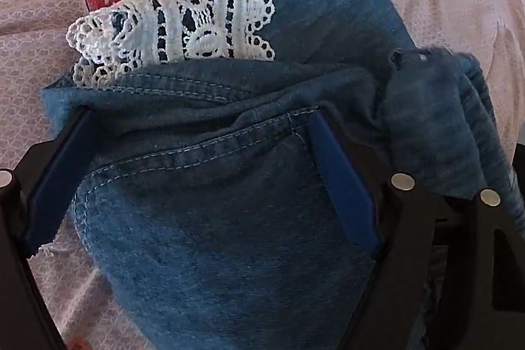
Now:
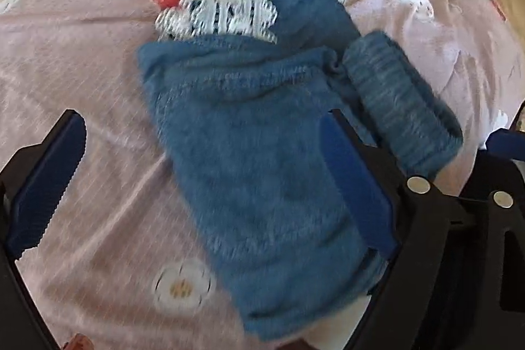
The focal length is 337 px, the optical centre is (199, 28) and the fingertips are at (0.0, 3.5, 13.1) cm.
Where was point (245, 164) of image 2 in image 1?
[227, 303]
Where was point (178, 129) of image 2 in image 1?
[109, 241]
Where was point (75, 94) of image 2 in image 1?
out of view
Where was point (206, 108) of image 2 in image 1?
[150, 208]
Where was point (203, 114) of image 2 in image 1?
[146, 220]
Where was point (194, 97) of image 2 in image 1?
[129, 188]
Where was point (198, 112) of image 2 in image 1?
[137, 216]
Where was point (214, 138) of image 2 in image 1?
[170, 263]
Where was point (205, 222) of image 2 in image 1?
out of view
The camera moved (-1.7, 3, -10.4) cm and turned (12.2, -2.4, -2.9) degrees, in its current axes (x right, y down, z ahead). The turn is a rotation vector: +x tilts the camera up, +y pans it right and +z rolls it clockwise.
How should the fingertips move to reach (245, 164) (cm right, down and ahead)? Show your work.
Match in image 1: (227, 303)
Lens distortion: too large to triangulate
Estimated depth: about 16.1 cm
Right of the camera: about 2.3 cm
Down from the camera: about 6.9 cm
Offset = (right, down, depth) - fingertips = (2.3, 6.9, 16.1) - (0.0, 3.5, 13.1) = (2.3, 3.4, 3.0) cm
Would the fingertips close on that exact spot? no
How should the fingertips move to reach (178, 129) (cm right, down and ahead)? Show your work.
Match in image 1: (109, 241)
Lens distortion: too large to triangulate
Estimated depth: about 17.6 cm
Right of the camera: about -1.1 cm
Down from the camera: about 5.5 cm
Offset = (right, down, depth) - fingertips = (-1.1, 5.5, 17.6) - (0.0, 3.5, 13.1) = (-1.1, 2.0, 4.5) cm
Would the fingertips close on that exact spot? no
